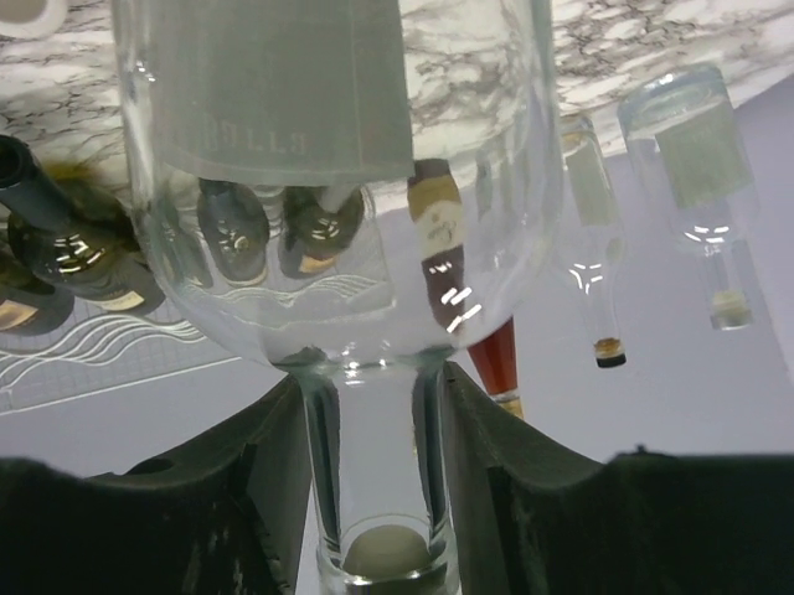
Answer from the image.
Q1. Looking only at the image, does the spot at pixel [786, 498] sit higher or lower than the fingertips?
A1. Lower

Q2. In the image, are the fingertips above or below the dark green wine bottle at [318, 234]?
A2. Below

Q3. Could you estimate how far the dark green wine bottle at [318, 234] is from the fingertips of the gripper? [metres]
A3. Approx. 0.066 m

